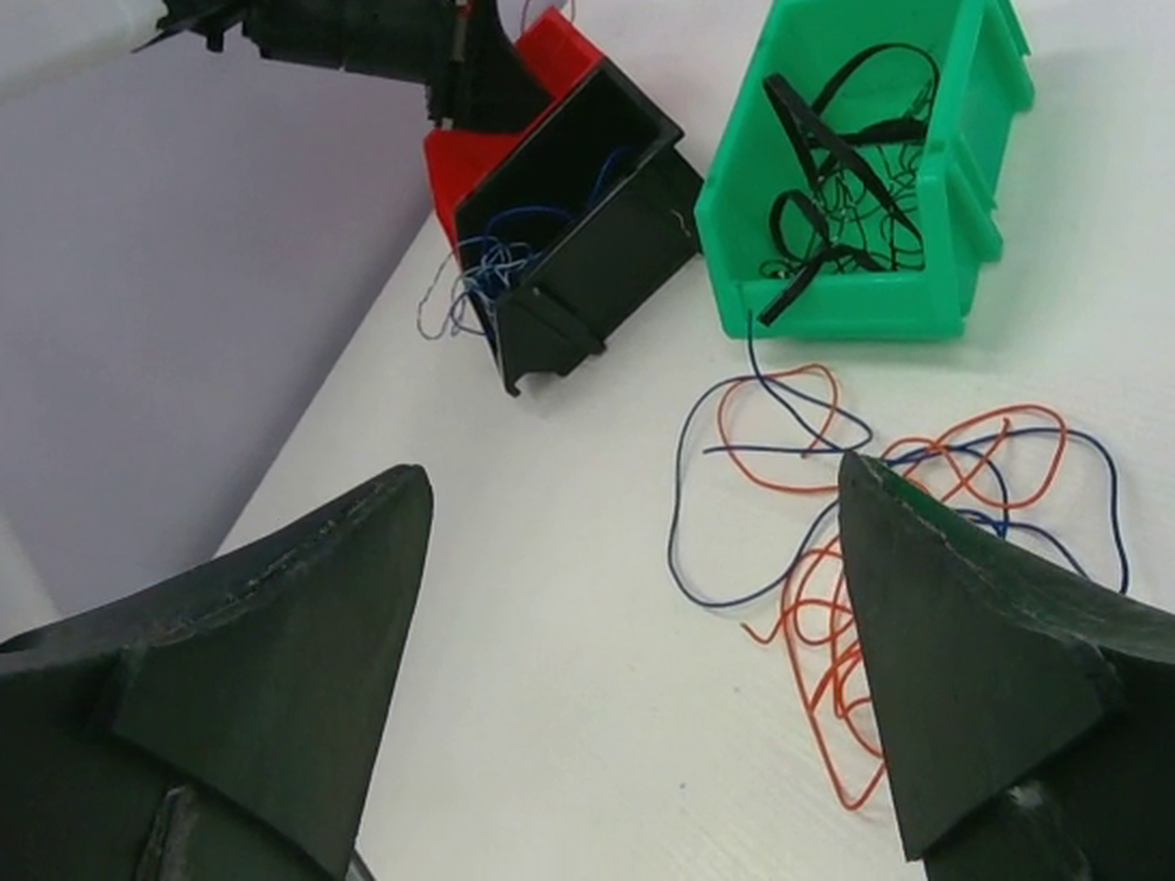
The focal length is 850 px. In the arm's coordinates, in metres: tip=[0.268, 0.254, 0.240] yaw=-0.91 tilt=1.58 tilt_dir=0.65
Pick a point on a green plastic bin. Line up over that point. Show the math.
Green plastic bin: at (941, 1)
Where the gripper would land: (1022, 764)
Offset right in the image ~ 0.077 m, after correcting for the viewing angle (in raw pixels, the point is left of the landing spot)
Offset up in the image ~ 0.310 m
Image right, in the arm's axes = (cos(yaw), sin(yaw)) = (cos(-0.91), sin(-0.91)) = (0.614, -0.790)
Image up, in the arm's axes = (-sin(yaw), cos(yaw)) = (0.790, 0.614)
Move = offset right * image right + offset up * image up = 0.077 * (0.614, -0.790) + 0.310 * (0.790, 0.614) = (0.292, 0.130) m
Target = tip + move = (0.268, 0.254) + (0.292, 0.130) = (0.560, 0.384) m
Distance to move = sqrt(0.292**2 + 0.130**2) = 0.320 m
Lined up to begin with (within 0.02 m)? 0.320 >= 0.02, so no
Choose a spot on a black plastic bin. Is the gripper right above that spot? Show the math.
Black plastic bin: at (606, 241)
Where the gripper would land: (1022, 764)
Offset right in the image ~ -0.126 m
Offset up in the image ~ 0.278 m
Image right, in the arm's axes = (cos(yaw), sin(yaw)) = (cos(-0.91), sin(-0.91)) = (0.614, -0.790)
Image up, in the arm's axes = (-sin(yaw), cos(yaw)) = (0.790, 0.614)
Move = offset right * image right + offset up * image up = -0.126 * (0.614, -0.790) + 0.278 * (0.790, 0.614) = (0.142, 0.270) m
Target = tip + move = (0.268, 0.254) + (0.142, 0.270) = (0.410, 0.524) m
Distance to move = sqrt(0.142**2 + 0.270**2) = 0.305 m
Lined up (within 0.02 m)? 0.305 >= 0.02, so no
